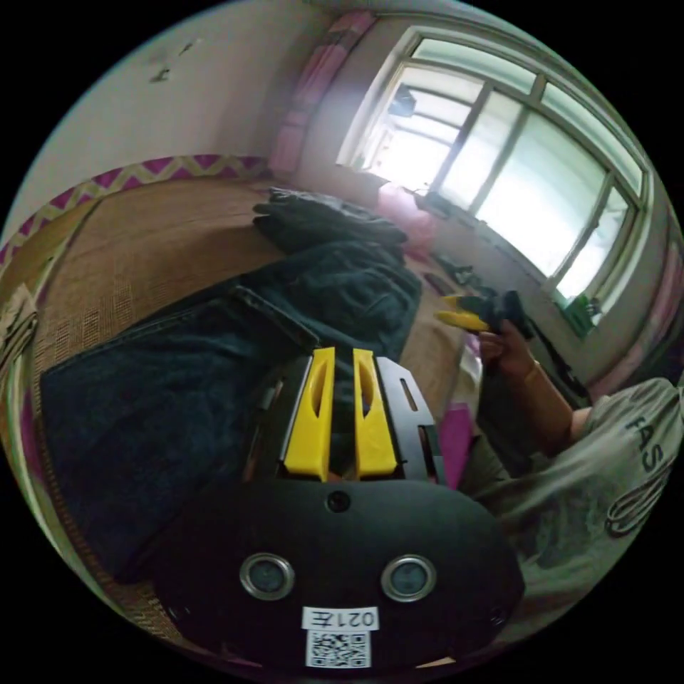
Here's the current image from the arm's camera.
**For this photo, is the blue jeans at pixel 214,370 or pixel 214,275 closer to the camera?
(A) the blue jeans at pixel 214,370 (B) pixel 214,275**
A

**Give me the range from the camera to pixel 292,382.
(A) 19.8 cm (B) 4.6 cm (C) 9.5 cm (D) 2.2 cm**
C

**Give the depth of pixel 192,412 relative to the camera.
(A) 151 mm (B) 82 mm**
A

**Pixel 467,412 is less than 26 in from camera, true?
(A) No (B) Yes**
B

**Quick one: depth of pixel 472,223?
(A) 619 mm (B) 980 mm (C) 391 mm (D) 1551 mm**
B

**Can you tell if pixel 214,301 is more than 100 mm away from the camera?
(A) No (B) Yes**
B

